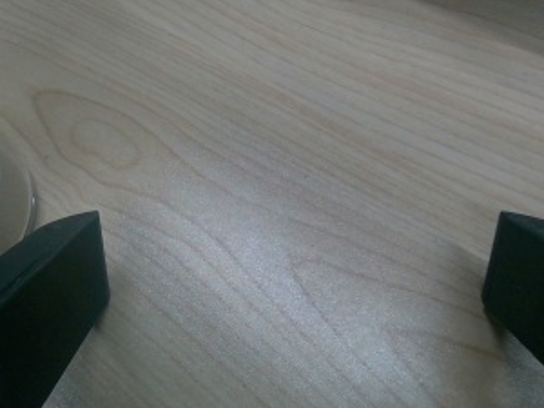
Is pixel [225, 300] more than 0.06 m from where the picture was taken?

Yes.

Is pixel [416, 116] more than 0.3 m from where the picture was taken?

No.

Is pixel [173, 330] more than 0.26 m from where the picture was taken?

No.

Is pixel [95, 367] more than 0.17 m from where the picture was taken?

No.

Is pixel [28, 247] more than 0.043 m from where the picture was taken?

Yes.

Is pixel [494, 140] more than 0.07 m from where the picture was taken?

Yes.

